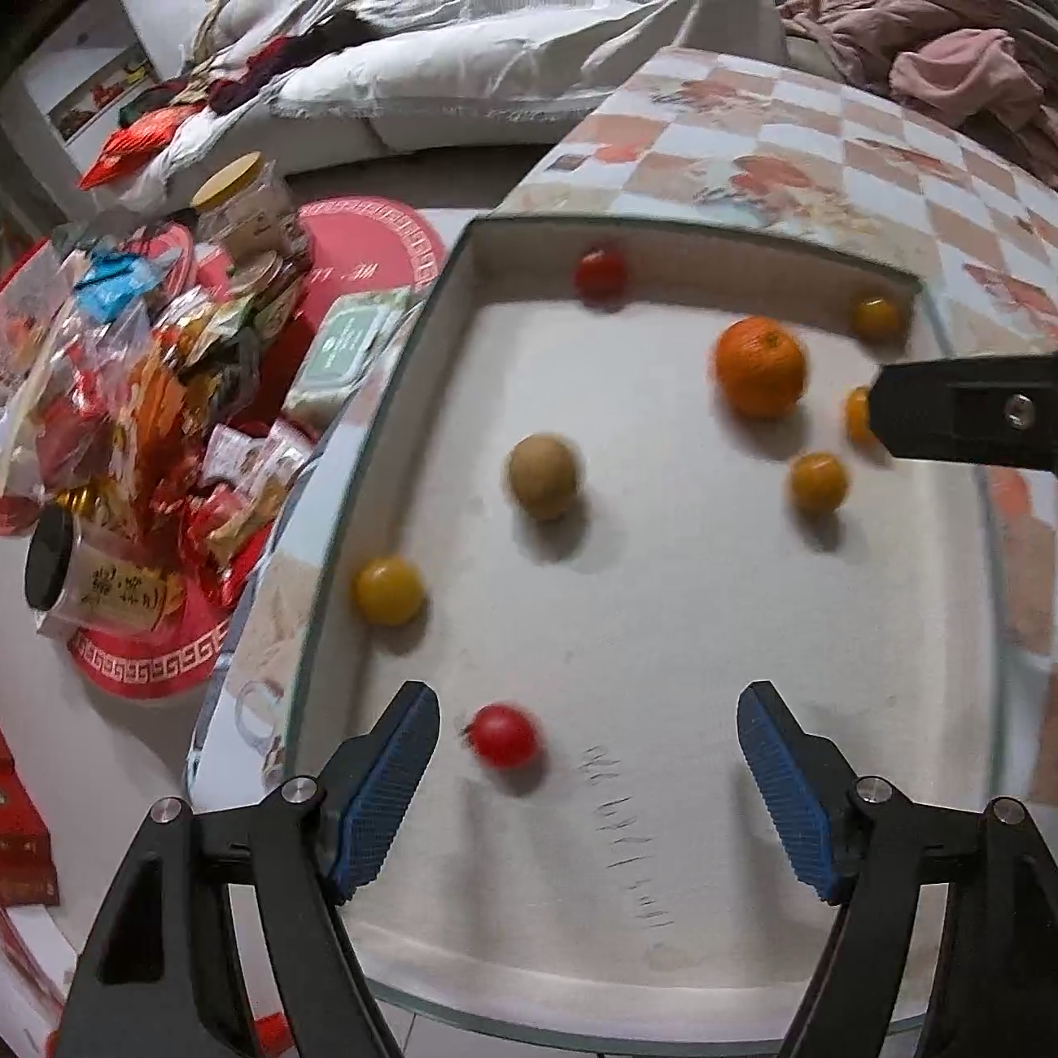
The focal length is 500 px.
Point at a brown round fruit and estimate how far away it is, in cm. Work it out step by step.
Position in the image: (545, 477)
Edges: (538, 433), (551, 523)
Size in pixels = √((551 − 538)² + (523 − 433)²) = 91 px
Real size ≈ 2.8 cm
Distance from the camera = focal length × real size ÷ size in pixels = 500 × 2.8 ÷ 91 = 15.4 cm
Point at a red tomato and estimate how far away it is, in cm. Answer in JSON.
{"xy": [504, 735], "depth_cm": 13.0}
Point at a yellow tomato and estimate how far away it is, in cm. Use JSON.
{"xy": [389, 588], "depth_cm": 14.6}
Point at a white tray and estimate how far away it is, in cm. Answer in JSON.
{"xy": [747, 961], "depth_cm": 11.6}
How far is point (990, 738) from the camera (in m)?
0.109
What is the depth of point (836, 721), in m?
0.140
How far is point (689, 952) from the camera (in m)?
0.119
